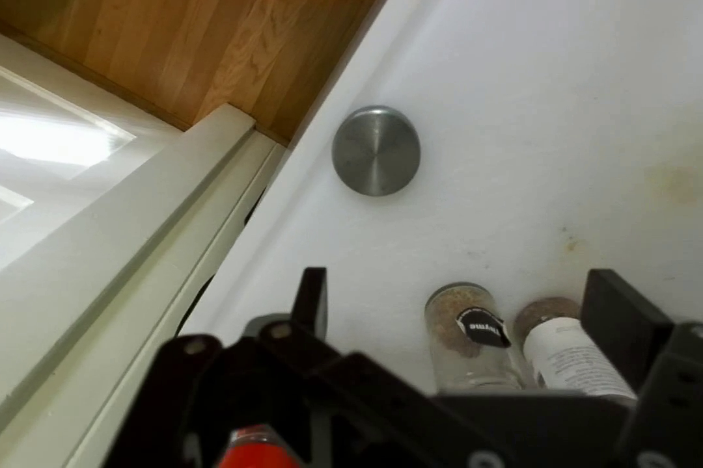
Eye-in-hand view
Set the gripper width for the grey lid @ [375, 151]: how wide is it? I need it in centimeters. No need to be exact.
approximately 4 centimeters
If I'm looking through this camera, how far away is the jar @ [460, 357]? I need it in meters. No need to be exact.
approximately 0.21 meters
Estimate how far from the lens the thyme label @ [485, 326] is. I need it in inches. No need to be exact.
approximately 9 inches
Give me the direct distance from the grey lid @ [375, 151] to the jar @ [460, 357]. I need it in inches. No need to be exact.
approximately 4 inches
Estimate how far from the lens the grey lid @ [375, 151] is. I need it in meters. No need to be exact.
approximately 0.23 meters
